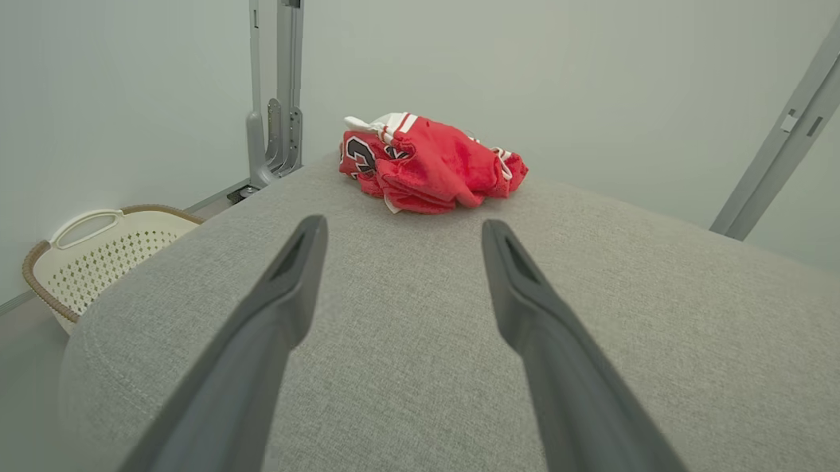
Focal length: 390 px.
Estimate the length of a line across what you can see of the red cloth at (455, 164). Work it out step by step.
True size ≈ 20.5 cm
Endpoints: (340, 158), (527, 169)
Apparent size = √((527 − 340)² + (169 − 158)²) = 187 px
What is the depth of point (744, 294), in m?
0.337
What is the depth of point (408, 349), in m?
0.247
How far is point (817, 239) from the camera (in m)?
0.648
